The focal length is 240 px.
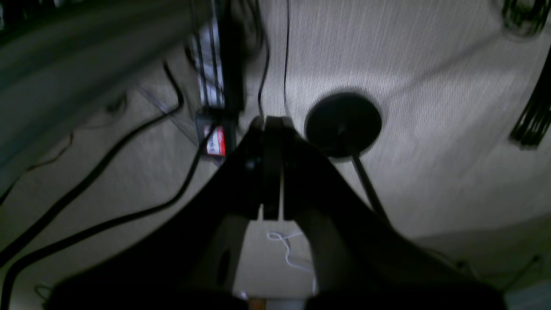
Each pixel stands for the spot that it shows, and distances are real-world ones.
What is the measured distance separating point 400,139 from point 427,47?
0.770ft

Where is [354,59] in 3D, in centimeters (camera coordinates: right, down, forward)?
(17.8, -22.0, 53.8)

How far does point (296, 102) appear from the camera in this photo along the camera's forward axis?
58.7 centimetres

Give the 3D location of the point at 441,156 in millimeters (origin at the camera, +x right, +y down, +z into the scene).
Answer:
(481, 3, 681)

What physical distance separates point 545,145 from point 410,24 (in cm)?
56.9

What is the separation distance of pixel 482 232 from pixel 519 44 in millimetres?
671

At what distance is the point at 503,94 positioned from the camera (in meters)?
0.584

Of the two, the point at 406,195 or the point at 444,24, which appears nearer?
the point at 444,24

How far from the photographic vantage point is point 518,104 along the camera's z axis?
0.597m

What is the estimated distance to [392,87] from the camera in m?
0.574

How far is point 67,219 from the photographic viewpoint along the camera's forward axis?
0.823 meters

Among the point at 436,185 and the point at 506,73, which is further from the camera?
the point at 436,185

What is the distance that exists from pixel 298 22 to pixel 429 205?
70.6 centimetres

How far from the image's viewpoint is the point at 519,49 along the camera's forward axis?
0.527m

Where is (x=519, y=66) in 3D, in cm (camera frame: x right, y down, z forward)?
(57.7, -20.9, 54.8)

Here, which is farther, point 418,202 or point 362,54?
point 418,202

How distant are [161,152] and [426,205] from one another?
85.4 centimetres

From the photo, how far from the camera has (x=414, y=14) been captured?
49.1cm

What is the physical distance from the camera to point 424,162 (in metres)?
0.692

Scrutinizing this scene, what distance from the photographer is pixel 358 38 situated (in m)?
0.515

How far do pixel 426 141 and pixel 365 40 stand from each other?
33.8cm
